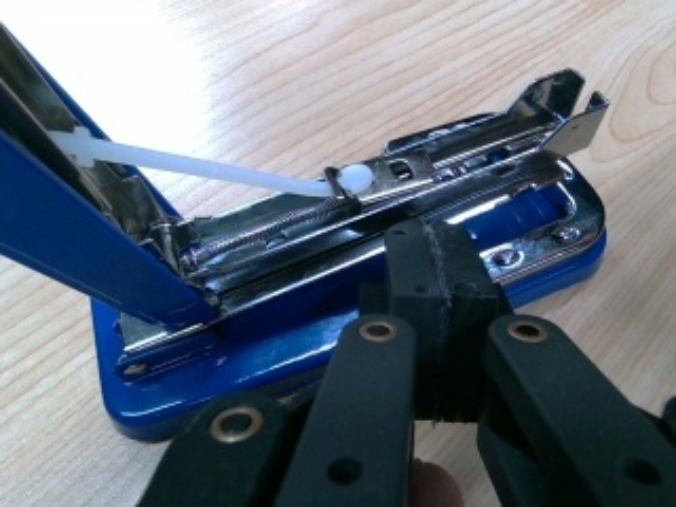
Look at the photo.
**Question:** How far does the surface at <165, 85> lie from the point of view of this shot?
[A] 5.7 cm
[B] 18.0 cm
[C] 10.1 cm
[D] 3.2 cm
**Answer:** B

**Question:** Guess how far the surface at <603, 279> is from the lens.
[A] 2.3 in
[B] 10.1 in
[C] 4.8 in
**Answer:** C

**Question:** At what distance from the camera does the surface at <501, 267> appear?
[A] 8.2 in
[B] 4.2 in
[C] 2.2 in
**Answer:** B

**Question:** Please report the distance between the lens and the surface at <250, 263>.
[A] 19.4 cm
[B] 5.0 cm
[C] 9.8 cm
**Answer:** C

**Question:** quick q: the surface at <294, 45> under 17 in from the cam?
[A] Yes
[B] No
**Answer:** A

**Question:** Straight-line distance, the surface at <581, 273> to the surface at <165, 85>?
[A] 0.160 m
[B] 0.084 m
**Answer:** A

